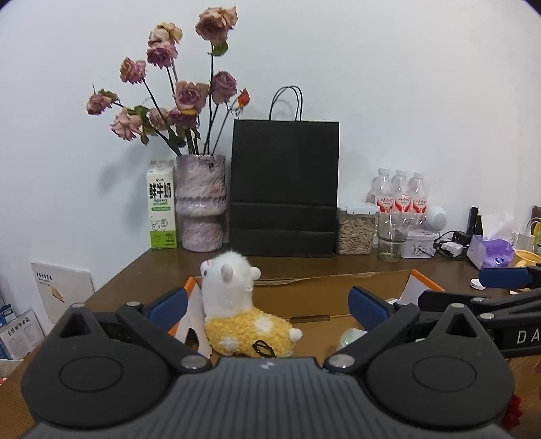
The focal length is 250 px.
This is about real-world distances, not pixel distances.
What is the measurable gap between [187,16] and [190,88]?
0.421m

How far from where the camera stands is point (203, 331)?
0.271 metres

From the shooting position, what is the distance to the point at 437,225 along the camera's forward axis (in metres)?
0.638

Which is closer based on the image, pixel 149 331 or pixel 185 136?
pixel 149 331

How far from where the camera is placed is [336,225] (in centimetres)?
60.5

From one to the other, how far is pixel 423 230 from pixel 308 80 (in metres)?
0.532

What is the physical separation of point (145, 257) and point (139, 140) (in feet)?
1.194

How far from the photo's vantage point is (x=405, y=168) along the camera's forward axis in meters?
0.668

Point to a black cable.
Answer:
(262, 348)

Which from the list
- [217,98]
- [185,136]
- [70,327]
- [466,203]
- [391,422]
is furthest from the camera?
[466,203]

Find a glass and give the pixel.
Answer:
[391,236]

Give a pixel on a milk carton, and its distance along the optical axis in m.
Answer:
(161, 209), 0.612 m

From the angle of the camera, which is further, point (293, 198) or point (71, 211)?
point (71, 211)

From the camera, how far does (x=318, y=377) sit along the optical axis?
0.053 metres

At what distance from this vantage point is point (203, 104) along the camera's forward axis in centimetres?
48.0

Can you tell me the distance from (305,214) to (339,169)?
0.193 m

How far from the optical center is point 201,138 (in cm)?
56.7

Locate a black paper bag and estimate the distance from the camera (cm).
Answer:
(284, 189), 58.3 cm

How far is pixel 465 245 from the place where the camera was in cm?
62.5

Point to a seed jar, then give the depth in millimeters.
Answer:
(355, 230), 603 millimeters

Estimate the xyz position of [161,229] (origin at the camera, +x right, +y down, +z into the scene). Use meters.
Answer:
(-0.279, 0.008, 0.622)

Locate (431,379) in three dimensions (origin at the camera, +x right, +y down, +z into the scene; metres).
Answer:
(0.040, 0.038, 0.044)
